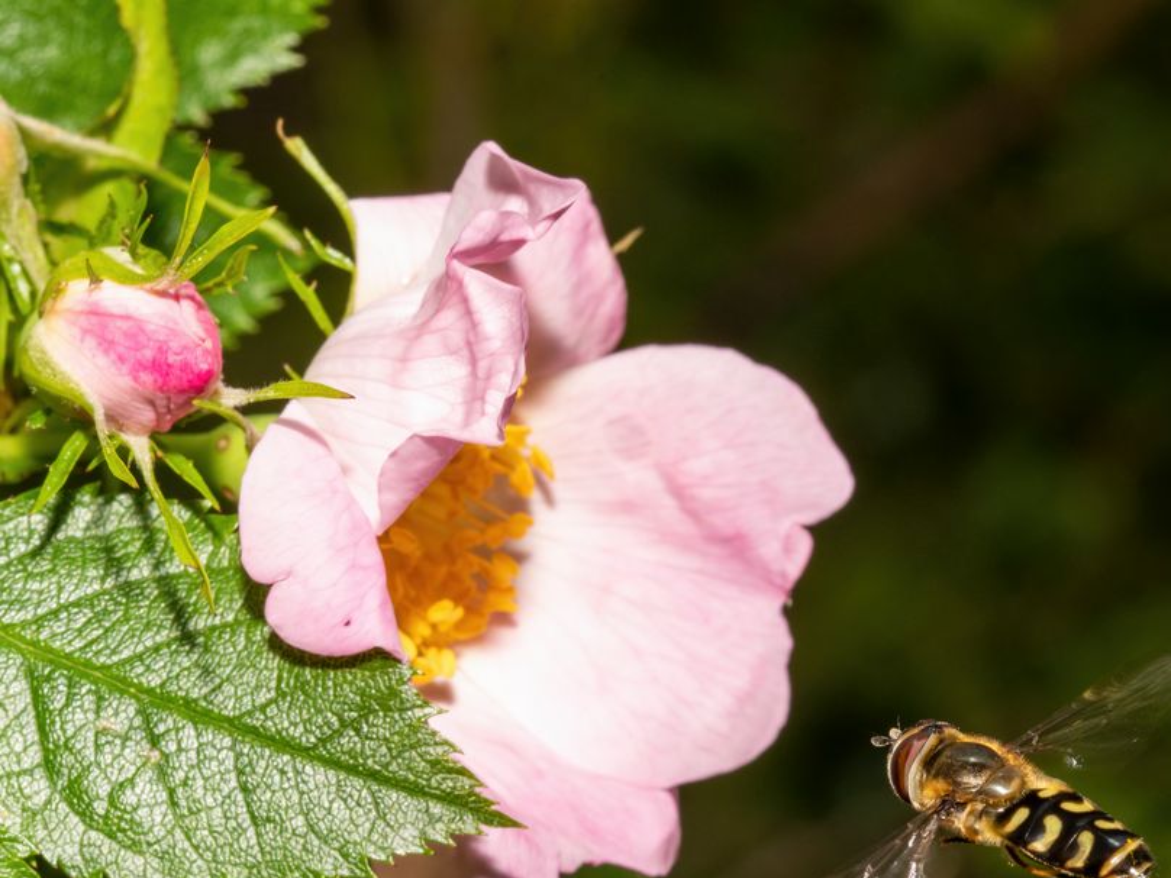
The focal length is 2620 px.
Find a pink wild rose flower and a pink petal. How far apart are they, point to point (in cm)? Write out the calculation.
Pink wild rose flower: at (542, 532), depth ~ 11.6 cm
Pink petal: at (661, 564), depth ~ 11.4 cm
Gap in the image plane ~ 0.5 cm
Depth gap = 11.6 - 11.4 = 0.2 cm
Straight-line distance = sqrt(gap in the image plane**2 + depth gap**2) = sqrt(0.5**2 + 0.2**2) = 0.5 cm
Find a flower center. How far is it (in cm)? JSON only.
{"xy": [460, 549], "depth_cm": 11.3}
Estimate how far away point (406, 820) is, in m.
0.09
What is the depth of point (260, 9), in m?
0.11
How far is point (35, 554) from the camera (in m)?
0.10
